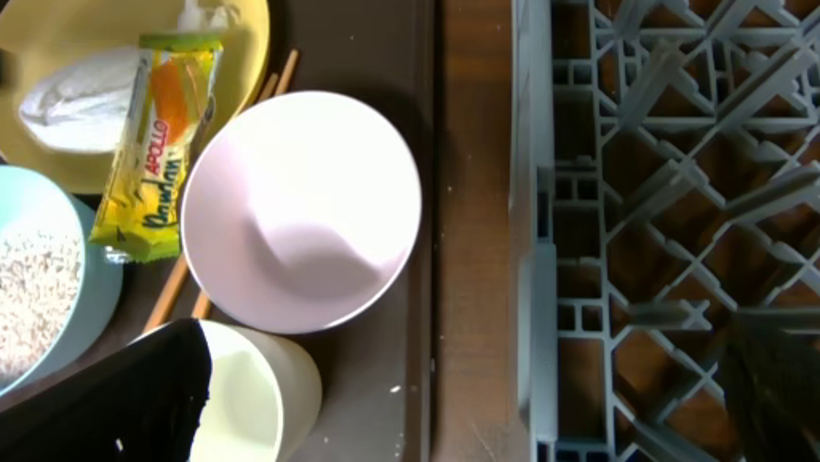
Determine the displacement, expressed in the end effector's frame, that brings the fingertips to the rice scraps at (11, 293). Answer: 24.4 cm left, 10.7 cm down, 15.5 cm forward
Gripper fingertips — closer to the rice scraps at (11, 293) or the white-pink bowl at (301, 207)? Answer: the white-pink bowl
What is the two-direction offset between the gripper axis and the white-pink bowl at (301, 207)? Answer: 8.6 cm left, 6.6 cm down
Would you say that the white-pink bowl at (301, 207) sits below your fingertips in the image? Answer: no
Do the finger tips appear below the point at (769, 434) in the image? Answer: no
